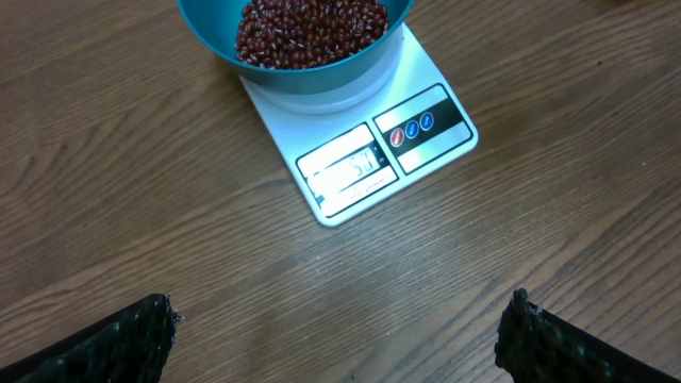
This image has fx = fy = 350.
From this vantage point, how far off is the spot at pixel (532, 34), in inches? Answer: 12.8 in
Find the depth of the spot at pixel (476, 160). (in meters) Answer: 0.297 m
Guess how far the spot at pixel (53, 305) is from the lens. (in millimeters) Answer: 281 mm
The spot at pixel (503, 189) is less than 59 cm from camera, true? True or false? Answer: True
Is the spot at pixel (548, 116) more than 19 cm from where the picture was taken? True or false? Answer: True
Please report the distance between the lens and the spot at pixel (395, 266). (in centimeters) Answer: 27.8 cm
